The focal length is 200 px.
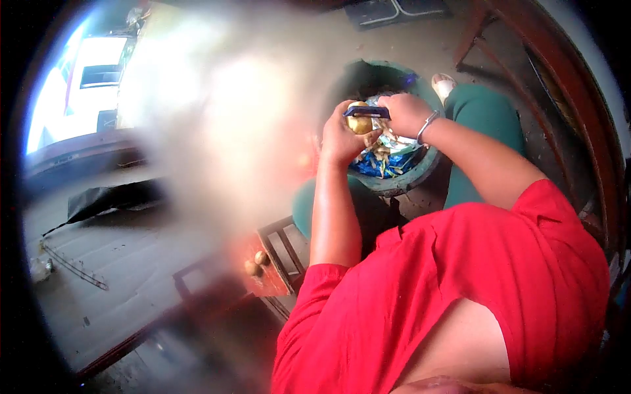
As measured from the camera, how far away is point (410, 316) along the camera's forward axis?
0.502 ft

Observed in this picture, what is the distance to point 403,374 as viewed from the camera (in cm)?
12.0

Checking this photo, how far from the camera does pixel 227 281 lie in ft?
2.718

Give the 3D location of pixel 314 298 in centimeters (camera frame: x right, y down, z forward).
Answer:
(-2.3, 12.7, 25.0)

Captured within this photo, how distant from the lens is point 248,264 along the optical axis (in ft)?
2.416

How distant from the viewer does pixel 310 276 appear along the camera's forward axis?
11.65 inches

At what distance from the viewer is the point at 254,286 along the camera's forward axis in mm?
808

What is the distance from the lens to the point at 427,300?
6.23 inches

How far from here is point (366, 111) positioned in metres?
0.318

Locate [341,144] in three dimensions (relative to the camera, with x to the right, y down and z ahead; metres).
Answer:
(0.016, -0.096, 0.322)

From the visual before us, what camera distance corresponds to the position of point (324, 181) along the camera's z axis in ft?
1.099
